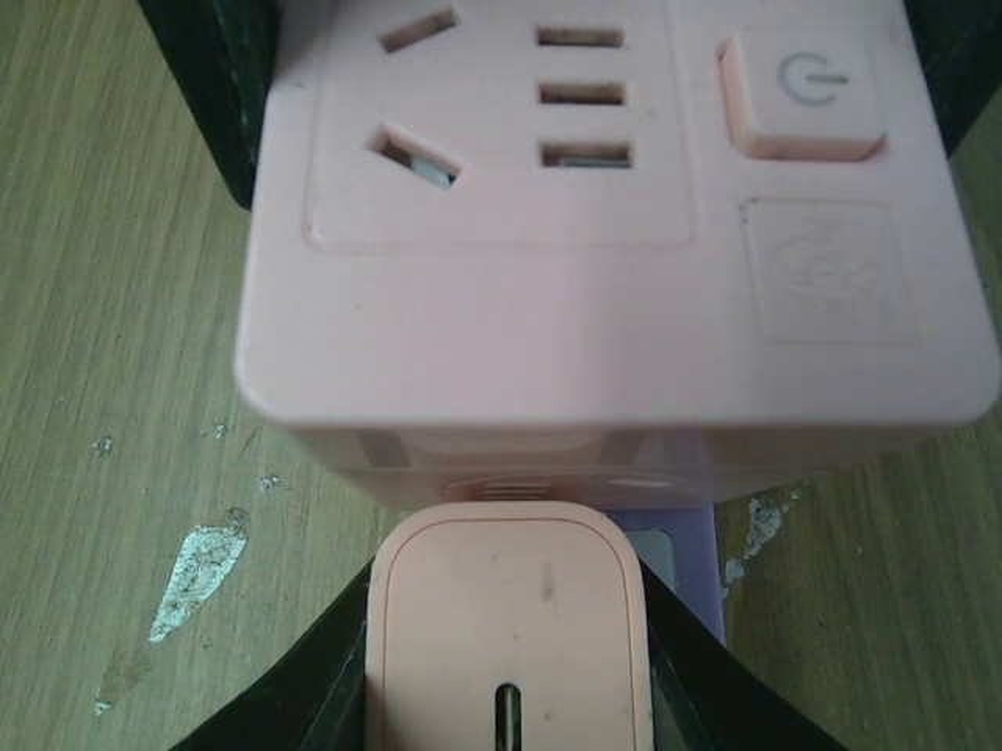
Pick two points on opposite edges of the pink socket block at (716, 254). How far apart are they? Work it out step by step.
Physical size ~ 5.7 cm
Edge pixels: (249, 254), (971, 254)
Size in pixels = 971 - 249 = 722 px
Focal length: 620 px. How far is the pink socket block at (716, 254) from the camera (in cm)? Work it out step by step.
Depth = focal length * physical size / size in pixels = 620 * 5.7 / 722 = 4.9 cm
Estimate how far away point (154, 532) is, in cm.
13.8
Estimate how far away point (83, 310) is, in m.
0.156
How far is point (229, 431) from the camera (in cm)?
14.5
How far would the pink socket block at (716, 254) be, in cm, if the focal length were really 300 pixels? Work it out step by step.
Depth = focal length * physical size / size in pixels = 300 * 5.7 / 722 = 2.4 cm
